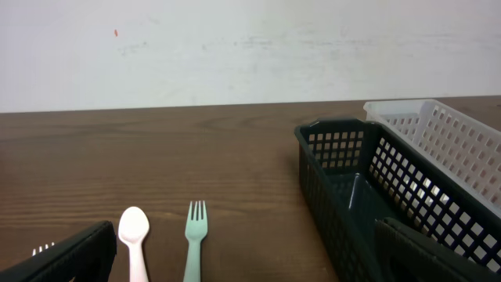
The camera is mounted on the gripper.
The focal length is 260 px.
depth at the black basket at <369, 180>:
14.4 in.
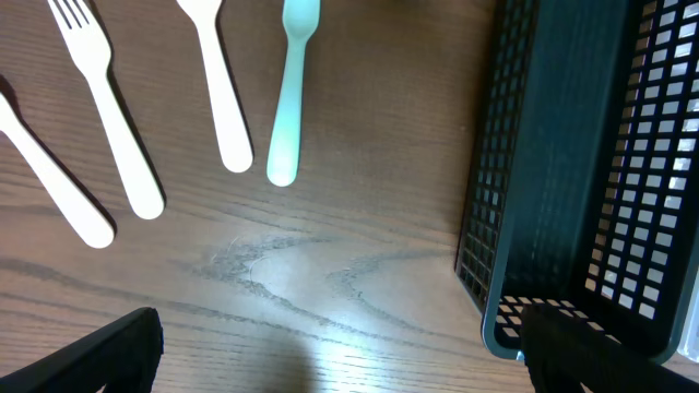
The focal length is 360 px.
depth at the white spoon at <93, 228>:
10.2 in.
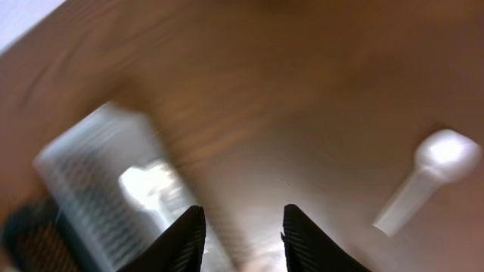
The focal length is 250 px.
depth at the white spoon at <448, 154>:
13.3 in.
